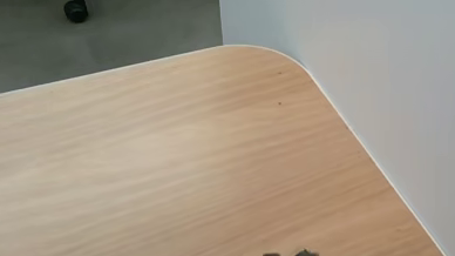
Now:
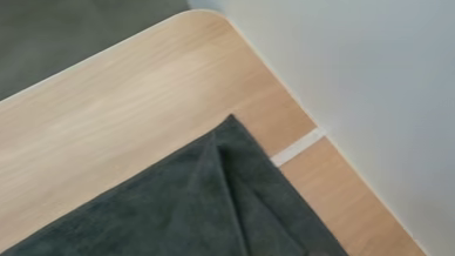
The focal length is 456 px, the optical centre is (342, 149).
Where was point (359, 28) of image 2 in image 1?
out of view
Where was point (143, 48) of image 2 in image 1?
[146, 89]
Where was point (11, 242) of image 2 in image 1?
out of view
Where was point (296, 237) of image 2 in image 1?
out of view
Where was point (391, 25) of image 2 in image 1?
out of view
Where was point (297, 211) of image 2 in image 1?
out of view
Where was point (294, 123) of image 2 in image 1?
out of view
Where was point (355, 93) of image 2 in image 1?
out of view
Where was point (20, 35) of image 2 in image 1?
out of view
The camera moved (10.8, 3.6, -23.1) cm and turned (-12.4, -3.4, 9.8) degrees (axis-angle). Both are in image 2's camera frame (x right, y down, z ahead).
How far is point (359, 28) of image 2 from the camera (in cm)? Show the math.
In image 1: out of view, so can't triangulate
Estimated depth ~ 23.6 cm
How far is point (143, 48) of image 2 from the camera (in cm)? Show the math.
In image 1: (146, 89)
Lens distortion: small
Without the rotation = (146, 89) rotated by (12.4, 3.4, -9.8) degrees = (153, 21)
Parallax in y = 21 - 48 = -27 px
Pixels from centre = 21 - 149 = -128 px
Depth = (focal length * move down - pixels from centre * move ahead) / parallax = (456 * 3.6 - (-128) * (-23.1)) / (-27) = (1641.6 - 2956.8) / (-27) = -1315.2 / (-27) = 48.7 cm
